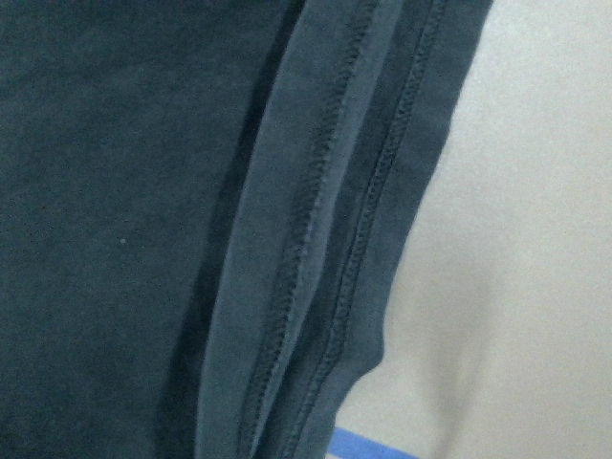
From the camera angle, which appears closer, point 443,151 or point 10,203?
point 10,203

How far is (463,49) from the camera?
6.04 inches

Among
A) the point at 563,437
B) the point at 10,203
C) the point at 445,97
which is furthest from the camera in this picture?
the point at 563,437

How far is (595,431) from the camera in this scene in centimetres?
17.7

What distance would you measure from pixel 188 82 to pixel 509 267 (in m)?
0.13

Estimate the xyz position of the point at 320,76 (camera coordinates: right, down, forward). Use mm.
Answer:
(4, -48, 140)

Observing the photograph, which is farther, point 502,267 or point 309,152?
point 502,267

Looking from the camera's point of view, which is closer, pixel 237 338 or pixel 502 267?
pixel 237 338

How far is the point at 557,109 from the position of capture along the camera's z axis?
166mm

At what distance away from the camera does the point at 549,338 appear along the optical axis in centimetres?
17.1

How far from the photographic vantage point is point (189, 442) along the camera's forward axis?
0.456ft

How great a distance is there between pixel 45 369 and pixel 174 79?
9.5cm

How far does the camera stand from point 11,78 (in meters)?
0.13

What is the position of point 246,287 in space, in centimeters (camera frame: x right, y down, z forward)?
(-1.9, 1.8, 13.8)

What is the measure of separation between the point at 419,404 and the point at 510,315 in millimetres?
48

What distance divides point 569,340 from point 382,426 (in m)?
0.08

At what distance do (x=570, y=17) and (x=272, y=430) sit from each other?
7.24 inches

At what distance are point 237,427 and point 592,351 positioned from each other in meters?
0.14

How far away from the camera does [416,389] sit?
16.0cm

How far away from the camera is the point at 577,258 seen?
17.1 cm

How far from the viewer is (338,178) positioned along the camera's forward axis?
0.466 ft

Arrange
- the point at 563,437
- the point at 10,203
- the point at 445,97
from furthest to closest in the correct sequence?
the point at 563,437 → the point at 445,97 → the point at 10,203

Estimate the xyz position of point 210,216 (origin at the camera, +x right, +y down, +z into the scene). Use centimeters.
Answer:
(-3.0, -0.4, 13.8)
